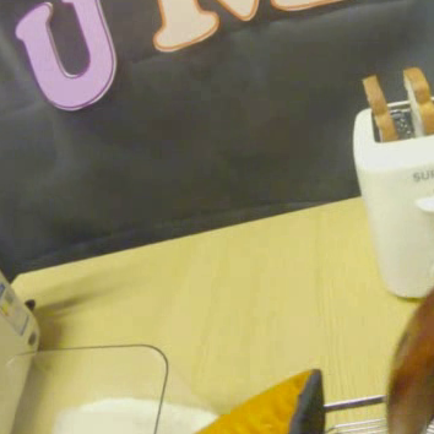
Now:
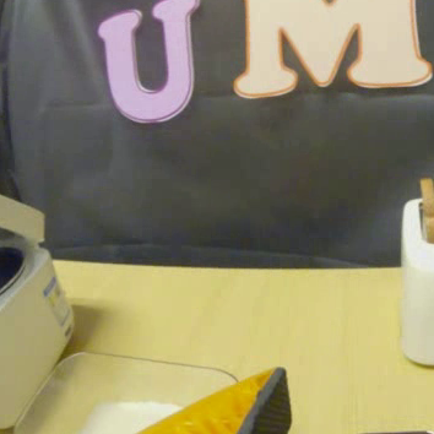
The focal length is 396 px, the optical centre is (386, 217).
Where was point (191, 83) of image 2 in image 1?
[114, 55]
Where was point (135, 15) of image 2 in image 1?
[46, 7]
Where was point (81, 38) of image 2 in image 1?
[1, 46]
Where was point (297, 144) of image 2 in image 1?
[234, 86]
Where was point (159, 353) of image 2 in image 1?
[127, 340]
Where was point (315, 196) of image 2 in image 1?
[268, 138]
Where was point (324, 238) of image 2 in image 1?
[289, 182]
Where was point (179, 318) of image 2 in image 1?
[145, 297]
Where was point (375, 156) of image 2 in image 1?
[321, 81]
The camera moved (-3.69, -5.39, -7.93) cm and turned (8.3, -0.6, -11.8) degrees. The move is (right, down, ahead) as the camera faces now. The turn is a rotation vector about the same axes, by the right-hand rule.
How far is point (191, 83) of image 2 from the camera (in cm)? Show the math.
In image 1: (114, 55)
Lens distortion: too large to triangulate
Estimated depth ≈ 67.8 cm
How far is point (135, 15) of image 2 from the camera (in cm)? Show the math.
In image 1: (46, 7)
Lens distortion: too large to triangulate
Estimated depth ≈ 60.1 cm
